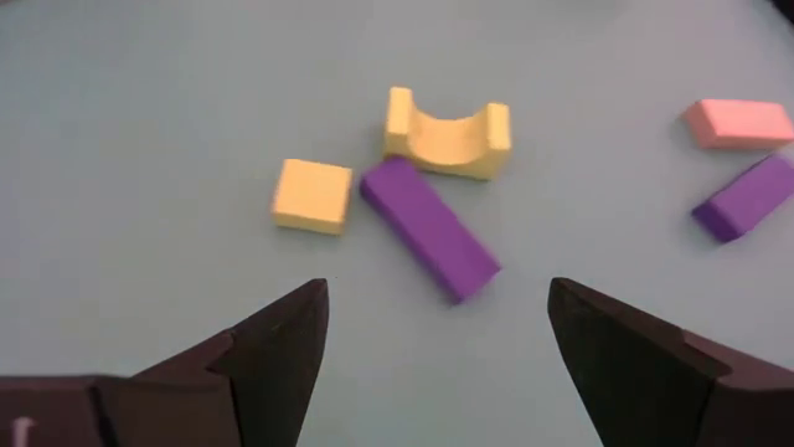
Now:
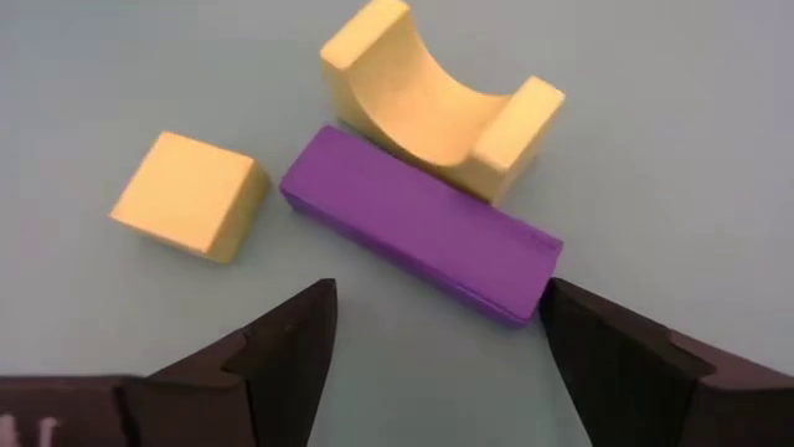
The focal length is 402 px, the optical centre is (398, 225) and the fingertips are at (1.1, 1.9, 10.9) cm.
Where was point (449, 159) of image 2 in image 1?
[464, 158]
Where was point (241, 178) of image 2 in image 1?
[346, 180]
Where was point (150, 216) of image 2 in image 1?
[298, 207]
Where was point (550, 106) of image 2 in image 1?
[505, 113]
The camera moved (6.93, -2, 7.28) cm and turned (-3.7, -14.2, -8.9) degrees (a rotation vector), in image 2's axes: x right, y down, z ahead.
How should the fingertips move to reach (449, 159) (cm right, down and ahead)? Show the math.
Match in image 1: (464, 158)
Lens distortion: small
With the camera's turn undone = (464, 158) rotated by (3.7, 14.2, 8.9) degrees = (587, 145)
Parallax in x = 587 - 449 = 138 px
Pixels from centre = 587 - 398 = 189 px
Depth = (focal length * move right - pixels from centre * move ahead) / parallax = (402 * 6.93 - 189 * 7.28) / 138 = (2785.86 - 1375.92) / 138 = 1409.94 / 138 = 10.2 cm
Right of the camera = (x - centre x) * depth / focal length = (449 - 398) * 10.2 / 402 = 1.3 cm
Down from the camera = (y - centre y) * depth / focal length = (159 - 225) * 10.2 / 402 = -1.7 cm
Offset = (right, down, depth) - fingertips = (1.3, -1.7, 10.2) - (1.1, 1.9, 10.9) = (0.2, -3.6, -0.7) cm
Is that point where the fingertips would close? no
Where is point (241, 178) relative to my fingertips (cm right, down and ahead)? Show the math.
Match in image 1: (346, 180)
Lens distortion: small
With the camera's turn undone = (346, 180) rotated by (3.7, 14.2, 8.9) degrees = (456, 154)
Parallax in x = 456 - 241 = 215 px
Pixels from centre = 456 - 398 = 58 px
Depth = (focal length * move right - pixels from centre * move ahead) / parallax = (402 * 6.93 - 58 * 7.28) / 215 = (2785.86 - 422.24) / 215 = 2363.62 / 215 = 11.0 cm
Right of the camera = (x - centre x) * depth / focal length = (241 - 398) * 11.0 / 402 = -4.3 cm
Down from the camera = (y - centre y) * depth / focal length = (178 - 225) * 11.0 / 402 = -1.3 cm
Offset = (right, down, depth) - fingertips = (-4.3, -1.3, 11.0) - (1.1, 1.9, 10.9) = (-5.4, -3.2, 0.1) cm
Is that point where the fingertips would close? no
